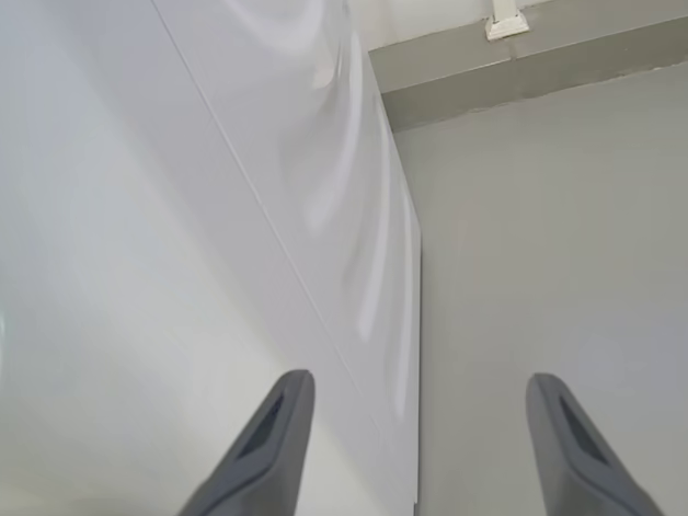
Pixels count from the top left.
In terms of distance from the camera, by what margin does point 468,142 exceed point 58,181 in centimetres? Return JSON.
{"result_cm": 61.8}
I need to know: is point 582,204 over 50 cm from the camera? Return JSON.
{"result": true}
What's the depth to point 628,389 in centimetres? Return JSON.
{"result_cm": 40.6}
When you look at this photo, can you tell me which of the two, point 185,179 or point 662,381, is positioned farther away from the camera that took it? Return JSON.
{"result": "point 662,381"}
Estimate depth: point 65,182. Use centimetres. Return JSON.
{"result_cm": 18.5}
How far off is point 468,142 from point 582,204 in centimetres? Return JSON.
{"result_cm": 24.3}
how far is point 185,179 from point 58,181 in real life
Use centimetres. Return JSON.
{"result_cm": 3.9}
